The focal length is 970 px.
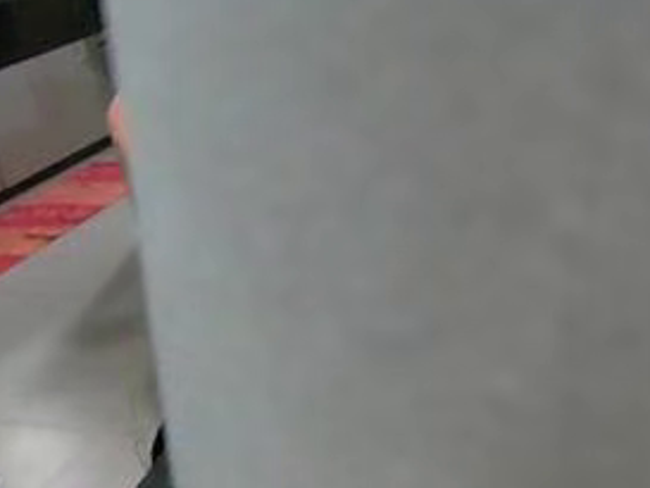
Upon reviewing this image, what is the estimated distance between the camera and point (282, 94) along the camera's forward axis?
0.162ft

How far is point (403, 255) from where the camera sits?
4.9 cm

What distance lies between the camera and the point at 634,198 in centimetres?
4.6

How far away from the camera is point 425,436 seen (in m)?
0.05

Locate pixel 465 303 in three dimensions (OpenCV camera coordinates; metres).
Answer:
(0.007, 0.003, 0.049)

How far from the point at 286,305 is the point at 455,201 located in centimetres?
1.1

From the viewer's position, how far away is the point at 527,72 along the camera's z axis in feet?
0.15

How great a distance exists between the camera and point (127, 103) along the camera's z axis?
0.06 metres

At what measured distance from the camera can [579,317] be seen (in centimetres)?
4.8

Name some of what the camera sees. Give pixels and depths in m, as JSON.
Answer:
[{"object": "leg", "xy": [577, 291], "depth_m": 0.048}]

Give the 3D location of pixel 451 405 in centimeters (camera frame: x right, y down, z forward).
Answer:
(0.7, 0.9, 5.1)

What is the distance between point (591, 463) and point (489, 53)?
0.02m

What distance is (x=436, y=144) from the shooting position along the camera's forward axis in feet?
0.15
